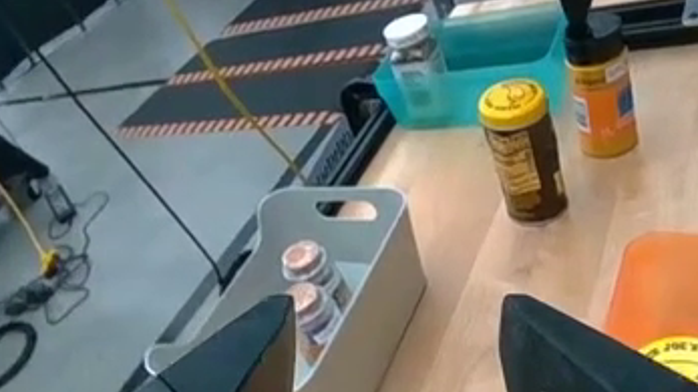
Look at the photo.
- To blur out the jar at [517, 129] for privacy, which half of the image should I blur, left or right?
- right
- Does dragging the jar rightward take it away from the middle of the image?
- yes
